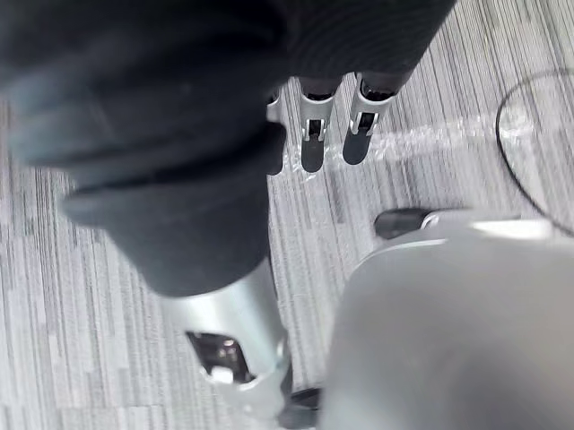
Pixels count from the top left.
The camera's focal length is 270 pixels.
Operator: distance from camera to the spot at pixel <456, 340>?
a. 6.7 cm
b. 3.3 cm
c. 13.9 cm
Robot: c.
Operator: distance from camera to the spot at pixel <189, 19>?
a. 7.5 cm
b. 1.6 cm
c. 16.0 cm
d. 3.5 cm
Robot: d.
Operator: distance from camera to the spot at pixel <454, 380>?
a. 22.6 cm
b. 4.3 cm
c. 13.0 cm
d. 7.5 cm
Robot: c.
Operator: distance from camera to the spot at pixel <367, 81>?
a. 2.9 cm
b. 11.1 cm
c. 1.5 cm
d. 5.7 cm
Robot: b.
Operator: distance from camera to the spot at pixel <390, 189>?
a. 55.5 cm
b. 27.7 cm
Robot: a.
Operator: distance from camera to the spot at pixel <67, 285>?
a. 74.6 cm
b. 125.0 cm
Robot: a.
